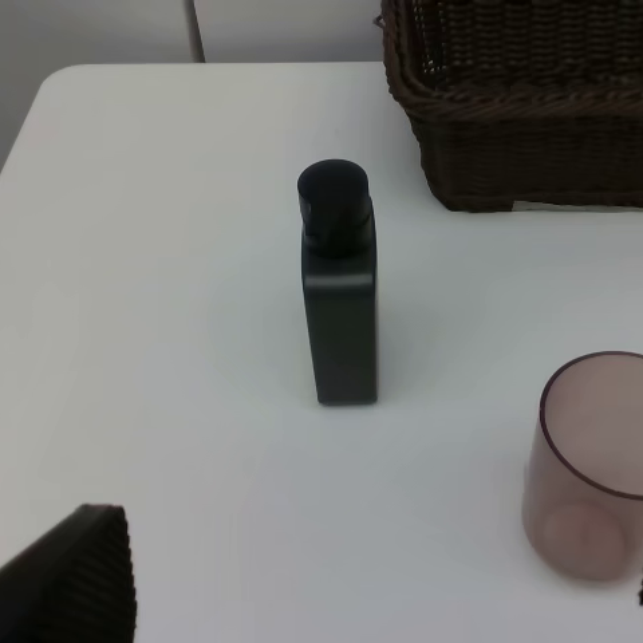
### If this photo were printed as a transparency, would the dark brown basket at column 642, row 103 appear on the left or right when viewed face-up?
right

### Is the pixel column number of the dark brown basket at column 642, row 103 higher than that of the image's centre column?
yes

